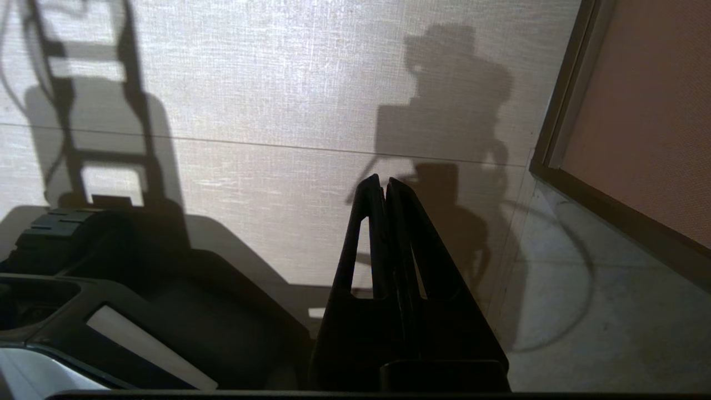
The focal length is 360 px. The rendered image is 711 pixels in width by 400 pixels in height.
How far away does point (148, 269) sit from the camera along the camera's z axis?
0.490 m

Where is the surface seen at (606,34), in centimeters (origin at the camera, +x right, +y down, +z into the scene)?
(23.1, -15.4, 33.7)

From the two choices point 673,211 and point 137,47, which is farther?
point 137,47

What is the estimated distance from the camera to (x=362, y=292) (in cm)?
49.8

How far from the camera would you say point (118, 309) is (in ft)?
0.938

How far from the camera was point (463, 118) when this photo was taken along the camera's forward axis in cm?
41.0

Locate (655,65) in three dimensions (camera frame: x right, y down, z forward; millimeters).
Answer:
(229, -104, 278)

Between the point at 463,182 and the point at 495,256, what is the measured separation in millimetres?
115

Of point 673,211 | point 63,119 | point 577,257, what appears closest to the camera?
point 673,211

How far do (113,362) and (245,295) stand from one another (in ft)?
0.836

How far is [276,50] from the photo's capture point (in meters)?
0.387

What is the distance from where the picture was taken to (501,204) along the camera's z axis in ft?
1.471

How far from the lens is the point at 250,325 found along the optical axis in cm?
45.8

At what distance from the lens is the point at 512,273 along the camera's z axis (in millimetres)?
486

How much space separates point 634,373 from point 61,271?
78.2 centimetres

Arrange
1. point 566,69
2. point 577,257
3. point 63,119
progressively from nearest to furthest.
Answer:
point 566,69
point 63,119
point 577,257

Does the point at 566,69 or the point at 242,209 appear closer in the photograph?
the point at 566,69

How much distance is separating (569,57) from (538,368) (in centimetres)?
45.0

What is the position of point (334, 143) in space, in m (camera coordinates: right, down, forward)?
(-0.029, -0.067, 0.424)

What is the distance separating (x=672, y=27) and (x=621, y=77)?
0.169 ft

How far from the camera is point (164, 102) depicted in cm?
40.9

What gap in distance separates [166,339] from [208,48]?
292 mm

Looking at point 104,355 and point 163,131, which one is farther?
point 163,131
